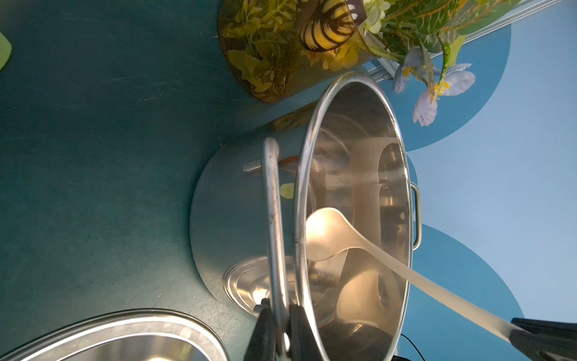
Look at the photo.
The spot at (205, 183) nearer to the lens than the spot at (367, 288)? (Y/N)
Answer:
Y
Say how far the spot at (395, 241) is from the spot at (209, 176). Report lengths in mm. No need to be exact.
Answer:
265 mm
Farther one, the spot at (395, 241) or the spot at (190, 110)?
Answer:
The spot at (395, 241)
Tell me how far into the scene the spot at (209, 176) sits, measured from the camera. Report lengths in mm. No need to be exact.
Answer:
211 mm
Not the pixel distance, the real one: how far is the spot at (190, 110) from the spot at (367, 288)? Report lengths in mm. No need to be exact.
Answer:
317 mm
